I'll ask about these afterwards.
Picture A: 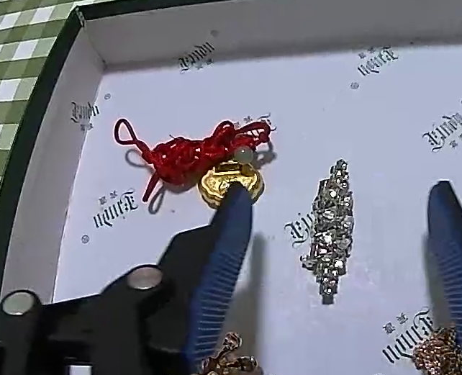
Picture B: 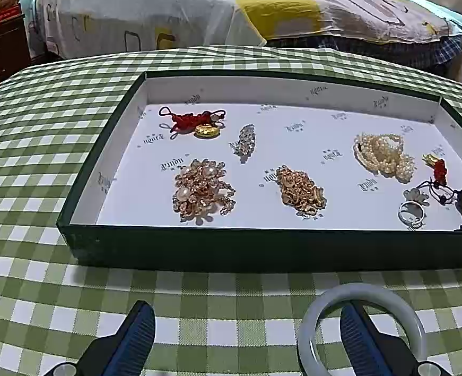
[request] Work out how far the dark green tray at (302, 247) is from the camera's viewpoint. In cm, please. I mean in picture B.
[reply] 15.8cm
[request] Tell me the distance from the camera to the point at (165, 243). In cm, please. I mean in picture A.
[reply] 15.2cm
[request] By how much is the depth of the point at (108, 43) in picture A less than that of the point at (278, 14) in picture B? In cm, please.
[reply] 37.7cm
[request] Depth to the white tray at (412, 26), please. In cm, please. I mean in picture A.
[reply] 16.0cm
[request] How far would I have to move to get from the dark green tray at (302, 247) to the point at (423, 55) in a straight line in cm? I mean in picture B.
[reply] 129.9cm
